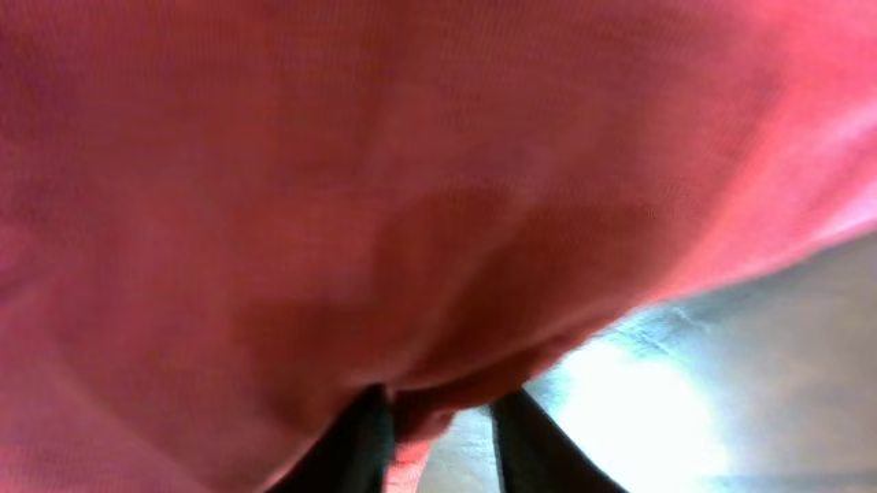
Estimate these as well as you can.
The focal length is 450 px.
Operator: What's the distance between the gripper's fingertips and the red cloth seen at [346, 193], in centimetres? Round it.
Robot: roughly 5 centimetres
